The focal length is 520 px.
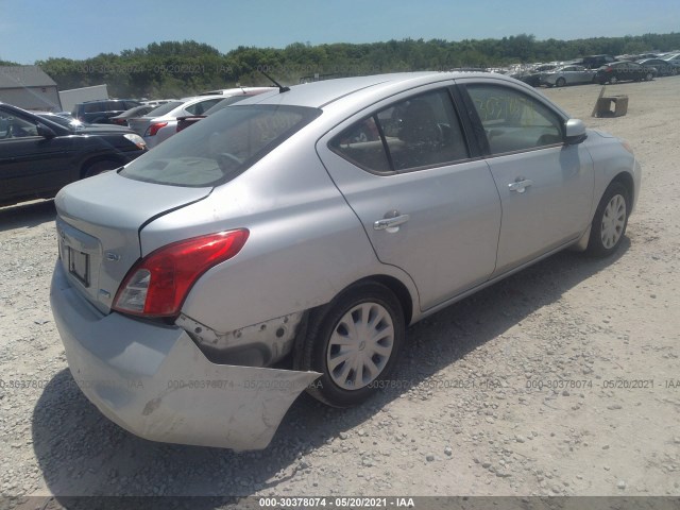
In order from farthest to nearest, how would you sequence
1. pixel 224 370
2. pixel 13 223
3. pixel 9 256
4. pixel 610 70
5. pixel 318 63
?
1. pixel 610 70
2. pixel 318 63
3. pixel 13 223
4. pixel 9 256
5. pixel 224 370

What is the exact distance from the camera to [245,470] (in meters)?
2.48

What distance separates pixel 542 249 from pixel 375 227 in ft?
5.78

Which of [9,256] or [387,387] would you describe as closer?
[387,387]

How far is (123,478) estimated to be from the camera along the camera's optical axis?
2.45 metres

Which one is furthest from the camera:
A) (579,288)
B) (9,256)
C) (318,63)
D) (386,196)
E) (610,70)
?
(610,70)

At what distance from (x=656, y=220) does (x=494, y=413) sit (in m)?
3.91

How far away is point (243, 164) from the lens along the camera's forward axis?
8.12 feet

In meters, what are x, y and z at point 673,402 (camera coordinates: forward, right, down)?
(2.78, 1.79, 0.79)

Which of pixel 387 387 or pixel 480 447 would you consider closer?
pixel 480 447

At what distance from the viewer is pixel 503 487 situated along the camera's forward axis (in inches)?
90.5

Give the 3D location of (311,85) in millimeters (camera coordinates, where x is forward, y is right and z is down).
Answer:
(3398, -185, -1115)

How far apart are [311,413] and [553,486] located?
125cm

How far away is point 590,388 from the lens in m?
2.92

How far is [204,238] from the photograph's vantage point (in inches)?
84.0

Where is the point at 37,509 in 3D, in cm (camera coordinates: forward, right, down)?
(230, -135, 113)

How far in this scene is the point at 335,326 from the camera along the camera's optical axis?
2.58 m

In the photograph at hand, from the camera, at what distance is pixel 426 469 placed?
7.96 feet

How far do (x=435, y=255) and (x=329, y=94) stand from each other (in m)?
1.11

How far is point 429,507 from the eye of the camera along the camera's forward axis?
2223 millimetres

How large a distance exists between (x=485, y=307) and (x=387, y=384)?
1291mm

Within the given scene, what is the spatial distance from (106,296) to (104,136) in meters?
6.31

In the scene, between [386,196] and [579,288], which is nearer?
[386,196]
